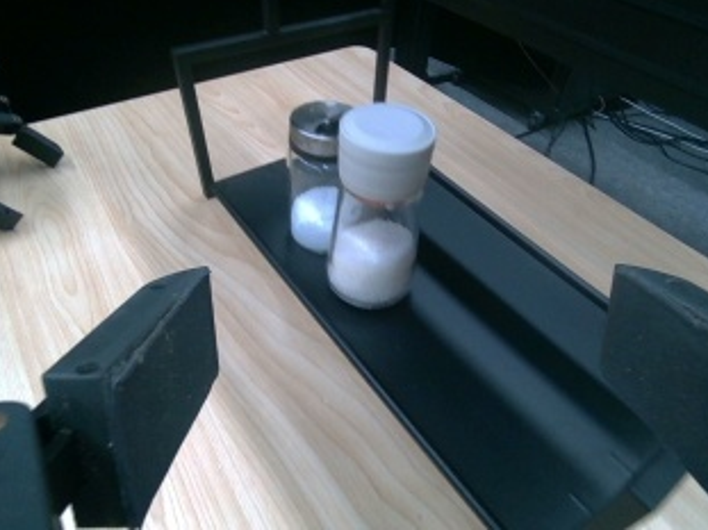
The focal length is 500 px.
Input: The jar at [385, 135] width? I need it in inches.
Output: 1.8 in
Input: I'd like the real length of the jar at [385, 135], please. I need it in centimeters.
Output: 13.8 cm
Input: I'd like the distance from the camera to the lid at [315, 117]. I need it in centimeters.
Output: 34.8 cm
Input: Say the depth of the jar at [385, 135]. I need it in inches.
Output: 10.9 in
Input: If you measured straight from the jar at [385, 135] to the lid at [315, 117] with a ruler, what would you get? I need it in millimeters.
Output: 89 mm
